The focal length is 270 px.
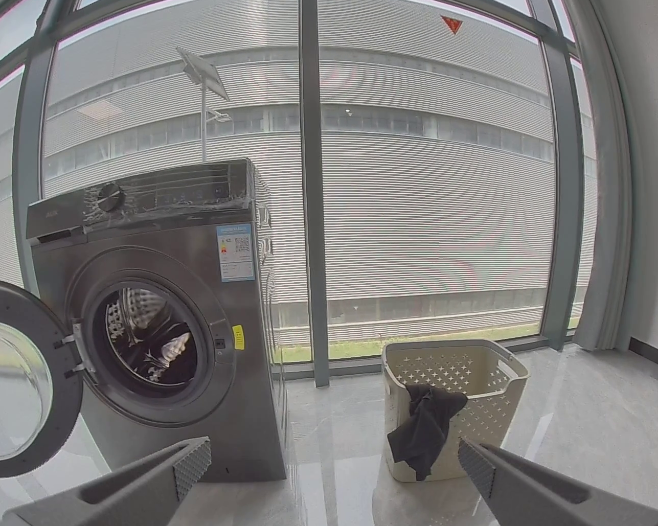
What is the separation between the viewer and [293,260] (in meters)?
1.163

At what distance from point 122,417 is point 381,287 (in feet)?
3.661

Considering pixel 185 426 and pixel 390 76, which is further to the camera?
pixel 390 76

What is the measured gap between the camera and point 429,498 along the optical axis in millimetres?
516

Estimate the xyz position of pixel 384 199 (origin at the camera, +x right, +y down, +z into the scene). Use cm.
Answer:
(24.5, -28.9, 117.9)

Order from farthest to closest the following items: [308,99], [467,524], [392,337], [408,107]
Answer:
[392,337] → [408,107] → [308,99] → [467,524]

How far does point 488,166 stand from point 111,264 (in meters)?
1.565

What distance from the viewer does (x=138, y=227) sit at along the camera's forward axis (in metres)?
0.469

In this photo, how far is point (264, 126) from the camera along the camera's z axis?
3.597 feet

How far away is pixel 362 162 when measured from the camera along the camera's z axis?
3.762ft

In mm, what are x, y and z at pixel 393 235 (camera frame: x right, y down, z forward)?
(296, -128, 1210)

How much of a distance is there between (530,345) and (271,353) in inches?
63.04

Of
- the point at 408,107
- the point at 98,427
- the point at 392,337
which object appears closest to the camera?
the point at 98,427

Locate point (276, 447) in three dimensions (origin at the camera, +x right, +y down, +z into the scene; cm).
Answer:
(-13.9, 47.4, 57.6)

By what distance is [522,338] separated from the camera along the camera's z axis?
139.7cm

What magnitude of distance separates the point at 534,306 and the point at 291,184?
1.581 metres

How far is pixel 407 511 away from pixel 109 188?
103.6 cm

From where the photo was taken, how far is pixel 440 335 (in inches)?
52.43

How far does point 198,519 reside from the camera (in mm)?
450

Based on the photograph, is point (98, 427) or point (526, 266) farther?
point (526, 266)

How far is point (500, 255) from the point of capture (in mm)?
1305

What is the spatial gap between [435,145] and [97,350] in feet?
4.834

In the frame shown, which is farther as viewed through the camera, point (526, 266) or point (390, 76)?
point (526, 266)
